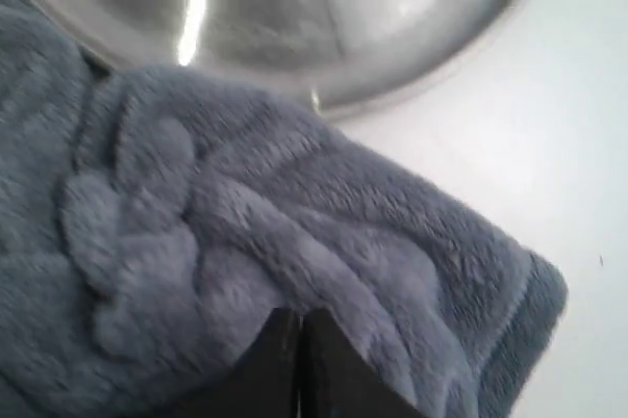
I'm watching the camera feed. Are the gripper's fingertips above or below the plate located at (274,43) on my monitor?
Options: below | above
below
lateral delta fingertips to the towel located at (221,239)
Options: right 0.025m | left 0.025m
left 0.025m
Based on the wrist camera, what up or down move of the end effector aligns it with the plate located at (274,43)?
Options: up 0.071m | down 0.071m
up 0.071m
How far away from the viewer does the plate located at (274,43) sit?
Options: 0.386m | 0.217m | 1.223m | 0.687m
0.217m
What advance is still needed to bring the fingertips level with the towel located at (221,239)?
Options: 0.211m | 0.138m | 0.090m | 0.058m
0.058m
